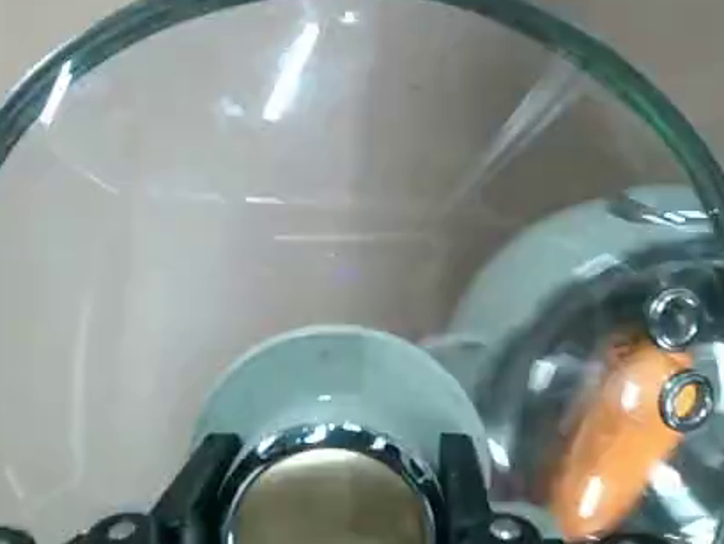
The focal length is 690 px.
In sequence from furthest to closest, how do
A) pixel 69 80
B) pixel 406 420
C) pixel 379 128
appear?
pixel 379 128 > pixel 69 80 > pixel 406 420

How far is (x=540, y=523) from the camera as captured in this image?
272 millimetres

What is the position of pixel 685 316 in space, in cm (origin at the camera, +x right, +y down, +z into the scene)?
(11.0, 1.5, 23.1)

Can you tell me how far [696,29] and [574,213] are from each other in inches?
8.87

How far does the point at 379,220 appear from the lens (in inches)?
16.28

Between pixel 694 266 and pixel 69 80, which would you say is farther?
pixel 694 266

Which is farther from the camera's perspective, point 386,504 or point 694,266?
point 694,266

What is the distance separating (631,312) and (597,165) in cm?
13.6

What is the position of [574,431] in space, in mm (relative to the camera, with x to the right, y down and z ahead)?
(89, 66, 287)

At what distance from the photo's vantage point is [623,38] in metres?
0.415

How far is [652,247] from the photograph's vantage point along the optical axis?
22.8cm

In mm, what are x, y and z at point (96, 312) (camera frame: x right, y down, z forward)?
(-158, 24, 413)

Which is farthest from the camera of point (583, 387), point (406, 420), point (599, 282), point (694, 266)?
point (583, 387)

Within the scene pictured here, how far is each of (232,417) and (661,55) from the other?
0.379 meters

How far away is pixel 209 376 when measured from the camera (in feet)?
1.440

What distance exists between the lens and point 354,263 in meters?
0.423

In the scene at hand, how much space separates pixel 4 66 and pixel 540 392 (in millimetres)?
389

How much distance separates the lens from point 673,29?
1.354ft

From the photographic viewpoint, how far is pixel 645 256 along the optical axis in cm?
23.1

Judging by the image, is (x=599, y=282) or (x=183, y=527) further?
(x=599, y=282)

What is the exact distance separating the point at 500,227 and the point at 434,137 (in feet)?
0.209

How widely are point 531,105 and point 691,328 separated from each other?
0.560ft

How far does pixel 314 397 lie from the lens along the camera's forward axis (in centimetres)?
14.2
